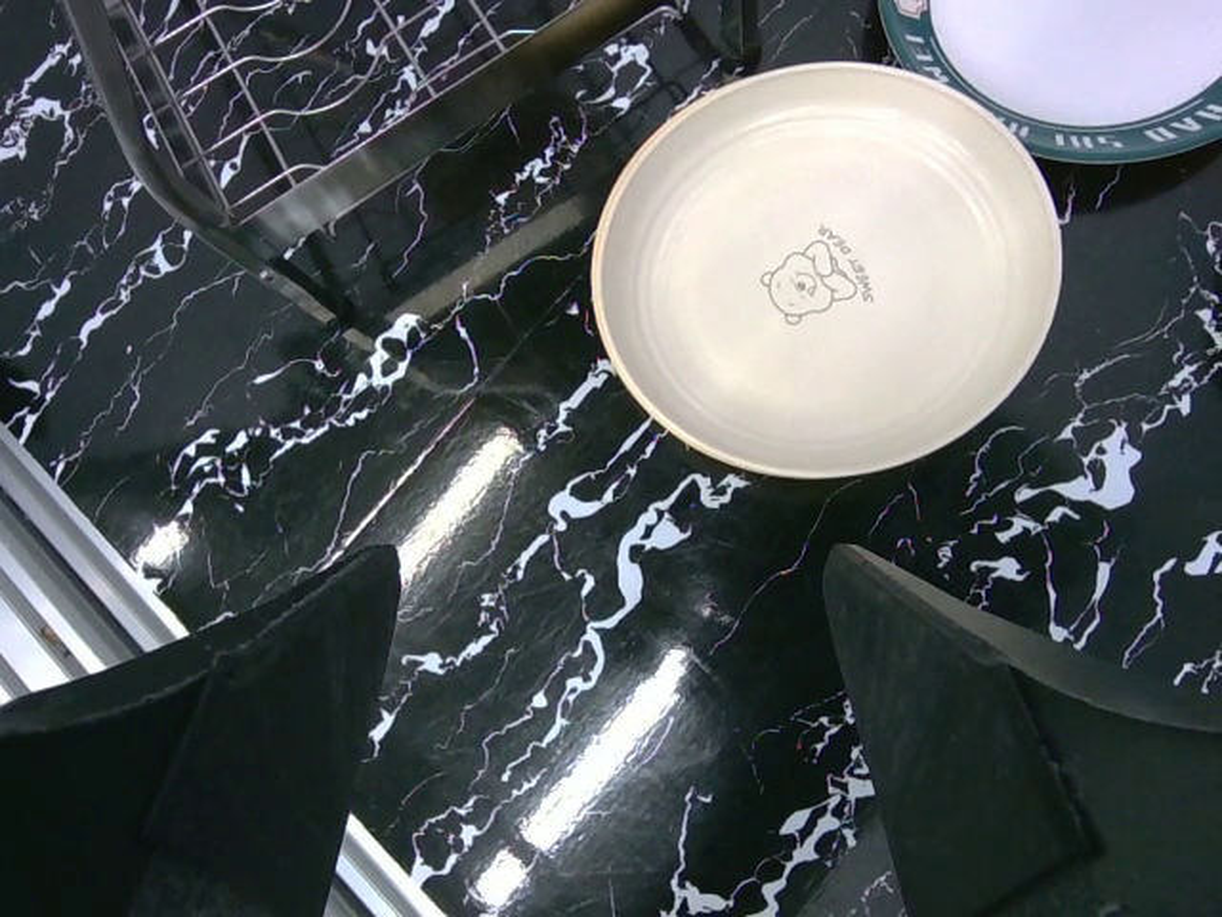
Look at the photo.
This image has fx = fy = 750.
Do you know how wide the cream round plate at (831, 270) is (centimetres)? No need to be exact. 20
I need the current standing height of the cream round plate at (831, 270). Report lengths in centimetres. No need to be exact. 4
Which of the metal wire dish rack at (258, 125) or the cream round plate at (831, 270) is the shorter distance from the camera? cream round plate
